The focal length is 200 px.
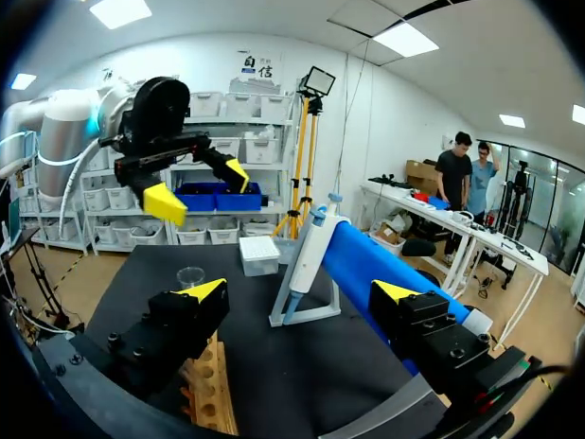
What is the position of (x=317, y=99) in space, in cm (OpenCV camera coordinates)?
(22.8, -112.4, 162.8)

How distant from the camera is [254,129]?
6.405 feet

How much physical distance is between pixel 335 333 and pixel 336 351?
0.049m

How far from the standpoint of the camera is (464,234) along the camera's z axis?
3.700ft

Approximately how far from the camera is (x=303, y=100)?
1.508 meters

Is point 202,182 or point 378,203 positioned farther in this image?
point 378,203

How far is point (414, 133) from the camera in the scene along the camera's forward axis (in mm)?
2725

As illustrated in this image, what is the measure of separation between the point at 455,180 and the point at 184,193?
299.3 centimetres

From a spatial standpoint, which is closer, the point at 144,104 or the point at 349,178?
the point at 144,104

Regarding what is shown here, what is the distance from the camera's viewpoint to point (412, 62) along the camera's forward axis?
5.714 feet

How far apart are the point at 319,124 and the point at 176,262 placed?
227.1 centimetres

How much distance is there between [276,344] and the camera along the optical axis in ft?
1.120

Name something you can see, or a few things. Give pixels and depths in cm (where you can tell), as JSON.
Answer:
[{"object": "beaker", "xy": [190, 275]}, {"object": "white box", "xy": [257, 250], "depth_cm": 57.2}]

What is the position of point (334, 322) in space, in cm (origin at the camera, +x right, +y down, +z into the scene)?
(9.4, 23.5, 40.6)

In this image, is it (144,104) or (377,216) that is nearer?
(144,104)

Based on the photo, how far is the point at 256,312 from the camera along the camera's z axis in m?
0.422

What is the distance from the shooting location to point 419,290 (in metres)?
0.128

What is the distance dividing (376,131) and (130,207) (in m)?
3.271
